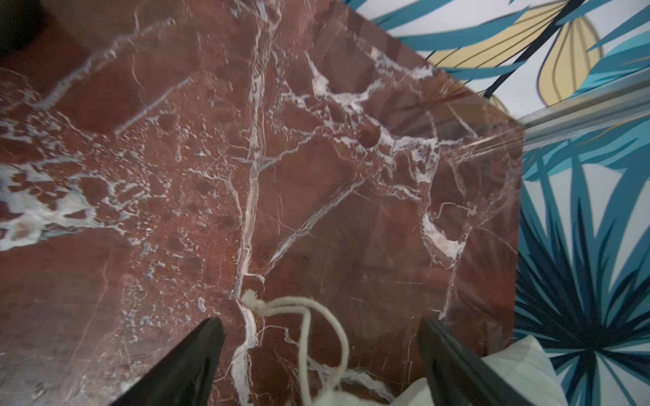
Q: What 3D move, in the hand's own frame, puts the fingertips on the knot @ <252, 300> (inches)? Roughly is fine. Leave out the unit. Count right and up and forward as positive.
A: -2, -2, 3
